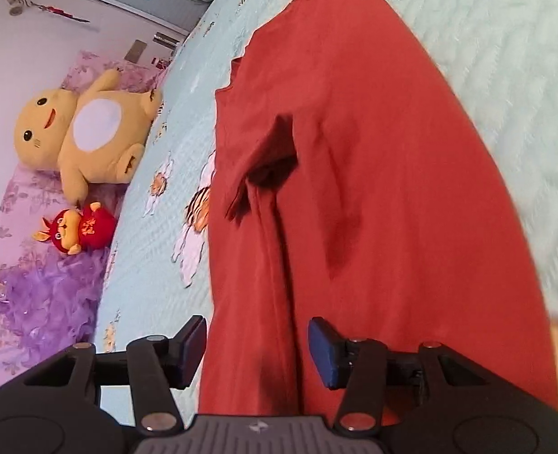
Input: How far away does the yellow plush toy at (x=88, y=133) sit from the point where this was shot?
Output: 108 cm
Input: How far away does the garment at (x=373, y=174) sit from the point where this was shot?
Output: 16 cm
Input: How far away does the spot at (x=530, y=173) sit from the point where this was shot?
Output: 10 cm
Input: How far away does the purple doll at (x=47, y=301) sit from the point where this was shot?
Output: 92 cm
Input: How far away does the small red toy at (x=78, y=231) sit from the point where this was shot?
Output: 104 cm
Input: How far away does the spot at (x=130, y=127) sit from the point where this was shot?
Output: 113 cm
